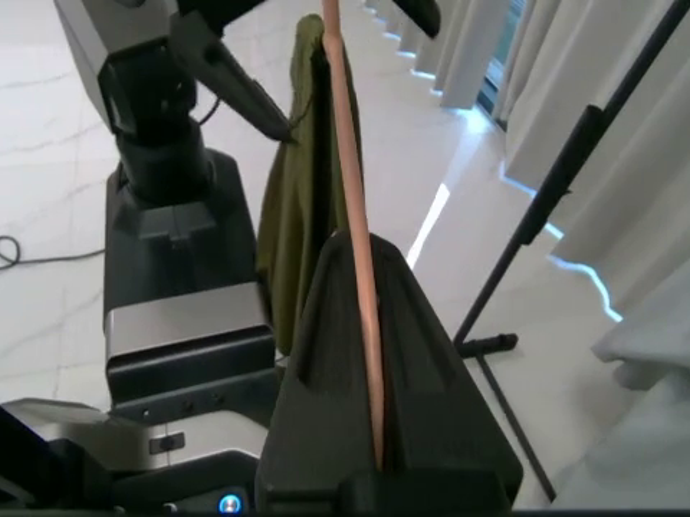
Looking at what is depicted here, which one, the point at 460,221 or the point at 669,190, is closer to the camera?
the point at 669,190

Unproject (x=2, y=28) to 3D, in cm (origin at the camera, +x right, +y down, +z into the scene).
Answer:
(-160.6, -108.3, 206.6)

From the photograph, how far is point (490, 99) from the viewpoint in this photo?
2.050 meters

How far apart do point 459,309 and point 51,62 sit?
1.950 meters

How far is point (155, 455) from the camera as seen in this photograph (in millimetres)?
350

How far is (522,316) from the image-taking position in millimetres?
1408

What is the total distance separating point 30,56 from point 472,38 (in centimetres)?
186.9

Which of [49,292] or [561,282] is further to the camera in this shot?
[561,282]

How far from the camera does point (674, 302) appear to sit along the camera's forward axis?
772 millimetres

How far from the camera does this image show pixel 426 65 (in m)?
2.228

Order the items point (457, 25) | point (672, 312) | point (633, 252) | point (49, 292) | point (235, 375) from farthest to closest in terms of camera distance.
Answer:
point (457, 25), point (633, 252), point (49, 292), point (672, 312), point (235, 375)

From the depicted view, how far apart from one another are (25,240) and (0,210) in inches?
6.73

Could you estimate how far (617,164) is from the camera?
1.362 meters

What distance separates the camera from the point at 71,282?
48.26 inches

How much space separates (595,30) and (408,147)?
2.333 feet

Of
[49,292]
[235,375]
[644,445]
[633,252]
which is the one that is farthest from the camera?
[633,252]

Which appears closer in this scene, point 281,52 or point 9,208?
point 9,208

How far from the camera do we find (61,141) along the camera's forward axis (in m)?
1.589

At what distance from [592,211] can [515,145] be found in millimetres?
446

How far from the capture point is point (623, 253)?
1.449 meters

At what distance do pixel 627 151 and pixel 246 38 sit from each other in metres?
1.700

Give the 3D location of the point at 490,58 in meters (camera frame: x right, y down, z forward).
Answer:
(0.598, -0.824, 1.931)

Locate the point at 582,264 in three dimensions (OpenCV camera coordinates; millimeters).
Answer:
(778, 21, 1558)
